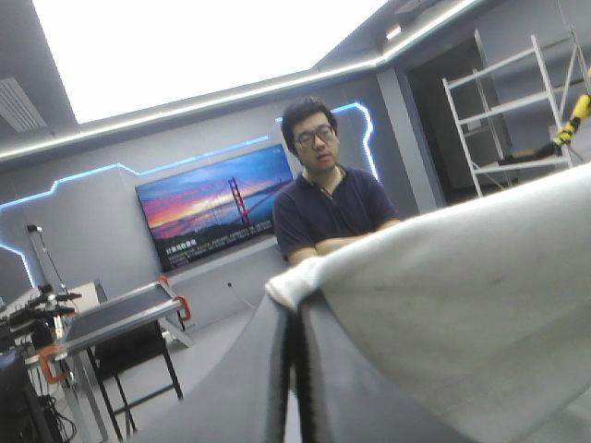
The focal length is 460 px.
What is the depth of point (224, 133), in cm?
580.3
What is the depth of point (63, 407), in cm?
267.1
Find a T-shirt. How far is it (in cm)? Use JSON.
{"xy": [308, 217], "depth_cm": 159.9}
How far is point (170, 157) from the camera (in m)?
5.513
